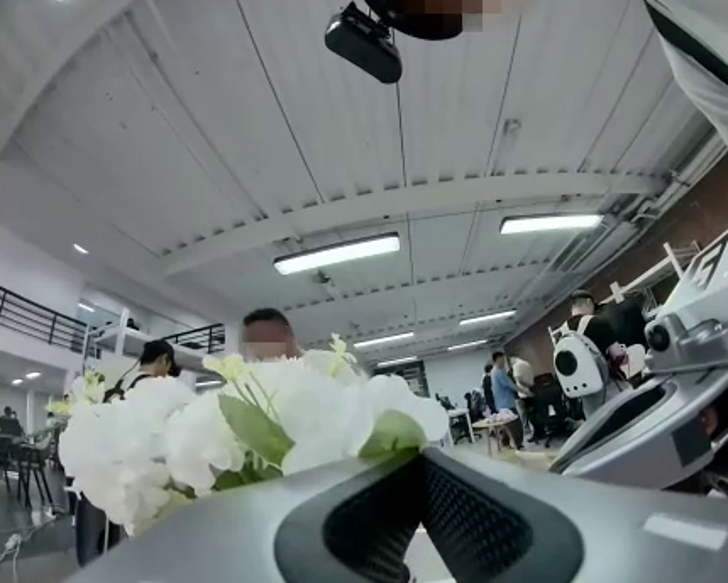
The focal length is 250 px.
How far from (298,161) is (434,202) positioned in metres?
1.130

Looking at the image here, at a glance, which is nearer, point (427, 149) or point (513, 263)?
point (427, 149)

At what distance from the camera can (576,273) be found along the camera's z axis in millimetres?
3677

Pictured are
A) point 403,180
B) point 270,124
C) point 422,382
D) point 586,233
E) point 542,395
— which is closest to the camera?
point 270,124

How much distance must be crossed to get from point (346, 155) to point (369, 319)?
3261mm

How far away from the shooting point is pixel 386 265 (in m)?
3.409

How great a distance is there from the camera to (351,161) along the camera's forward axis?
1.944 meters

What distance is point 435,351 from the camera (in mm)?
4682

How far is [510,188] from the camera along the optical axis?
2.034m

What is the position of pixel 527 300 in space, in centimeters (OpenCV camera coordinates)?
(319.0, 12.0, 437.9)

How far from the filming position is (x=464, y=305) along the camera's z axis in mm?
4860

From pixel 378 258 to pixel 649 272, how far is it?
10.867ft

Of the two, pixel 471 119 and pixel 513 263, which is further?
pixel 513 263

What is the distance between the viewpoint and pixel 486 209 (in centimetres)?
250.8

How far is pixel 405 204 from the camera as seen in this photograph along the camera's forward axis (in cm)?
215.4

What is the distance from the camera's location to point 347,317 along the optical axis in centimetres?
465.9

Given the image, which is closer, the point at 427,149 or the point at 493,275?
the point at 427,149

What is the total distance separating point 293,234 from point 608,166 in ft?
10.678

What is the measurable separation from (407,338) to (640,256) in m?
4.130

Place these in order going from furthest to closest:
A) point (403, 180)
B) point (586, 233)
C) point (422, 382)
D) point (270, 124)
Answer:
point (422, 382)
point (586, 233)
point (403, 180)
point (270, 124)

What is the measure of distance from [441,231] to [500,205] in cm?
71.8

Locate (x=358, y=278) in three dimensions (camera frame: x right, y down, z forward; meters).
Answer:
(-0.086, -0.179, 3.637)

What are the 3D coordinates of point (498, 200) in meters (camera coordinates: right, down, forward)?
(1.364, -0.994, 2.400)
